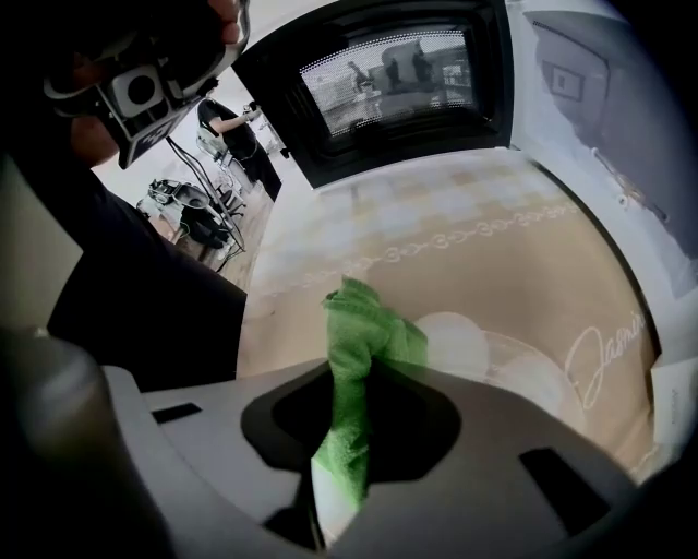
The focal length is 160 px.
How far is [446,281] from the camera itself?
136 millimetres

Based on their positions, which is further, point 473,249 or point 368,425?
point 473,249

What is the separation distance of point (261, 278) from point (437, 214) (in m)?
0.27

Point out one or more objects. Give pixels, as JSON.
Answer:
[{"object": "script lettering", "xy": [605, 359]}, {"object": "glass plate", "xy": [470, 347]}]

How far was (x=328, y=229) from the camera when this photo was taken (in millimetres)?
238

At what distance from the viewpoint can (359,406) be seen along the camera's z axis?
0.277ft

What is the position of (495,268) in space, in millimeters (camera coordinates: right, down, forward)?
(130, -10, 121)

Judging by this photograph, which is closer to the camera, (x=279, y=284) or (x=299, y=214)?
(x=279, y=284)

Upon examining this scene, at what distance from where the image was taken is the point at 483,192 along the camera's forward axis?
162mm

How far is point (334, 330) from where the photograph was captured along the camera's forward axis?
97 millimetres

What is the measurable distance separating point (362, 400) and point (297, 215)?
31.2 centimetres

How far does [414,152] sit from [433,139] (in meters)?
0.03

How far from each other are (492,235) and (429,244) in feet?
0.22

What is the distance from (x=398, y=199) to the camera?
0.21 m

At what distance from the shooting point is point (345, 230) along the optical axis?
222mm

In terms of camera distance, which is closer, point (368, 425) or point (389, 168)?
point (368, 425)

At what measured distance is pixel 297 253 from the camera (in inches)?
9.50

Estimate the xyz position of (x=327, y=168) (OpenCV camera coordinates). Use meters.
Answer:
(-0.039, -0.177, 0.237)
